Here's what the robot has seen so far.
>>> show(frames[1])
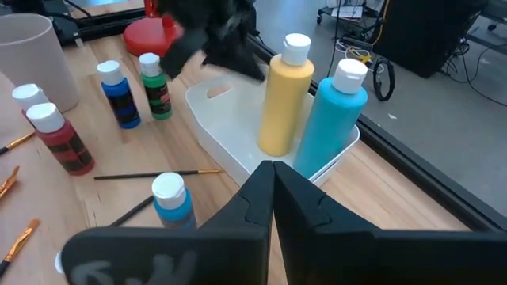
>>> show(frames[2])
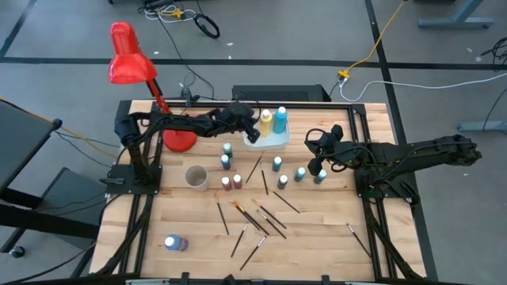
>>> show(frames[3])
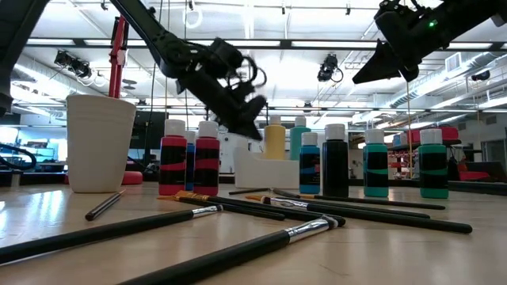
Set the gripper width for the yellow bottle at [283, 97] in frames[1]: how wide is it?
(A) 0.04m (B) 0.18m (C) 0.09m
(A)
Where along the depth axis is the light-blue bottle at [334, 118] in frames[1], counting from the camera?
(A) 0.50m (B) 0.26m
(B)
